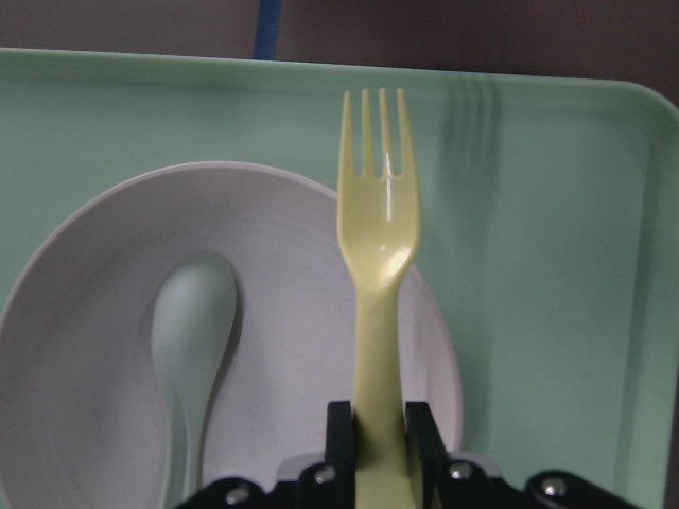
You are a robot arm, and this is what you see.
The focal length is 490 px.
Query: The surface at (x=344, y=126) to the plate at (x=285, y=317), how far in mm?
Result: about 88 millimetres
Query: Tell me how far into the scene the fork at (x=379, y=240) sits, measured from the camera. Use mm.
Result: about 162 millimetres
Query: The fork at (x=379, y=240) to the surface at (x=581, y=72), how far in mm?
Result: about 131 millimetres
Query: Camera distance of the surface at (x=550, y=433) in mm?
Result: about 213 millimetres
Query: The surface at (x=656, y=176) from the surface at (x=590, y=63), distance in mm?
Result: about 57 millimetres
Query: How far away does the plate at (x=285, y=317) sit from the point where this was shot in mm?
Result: about 222 millimetres
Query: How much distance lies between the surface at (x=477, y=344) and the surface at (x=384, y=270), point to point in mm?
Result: about 82 millimetres
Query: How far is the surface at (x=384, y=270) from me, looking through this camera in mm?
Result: about 158 millimetres
